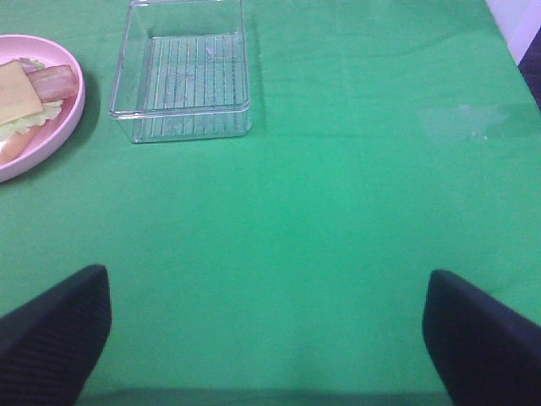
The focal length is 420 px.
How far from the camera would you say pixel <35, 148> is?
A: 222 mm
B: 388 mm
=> B
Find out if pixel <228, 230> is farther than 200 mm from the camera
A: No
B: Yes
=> B
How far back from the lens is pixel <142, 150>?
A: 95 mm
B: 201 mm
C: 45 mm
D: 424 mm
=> D
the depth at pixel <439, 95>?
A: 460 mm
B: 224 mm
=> A
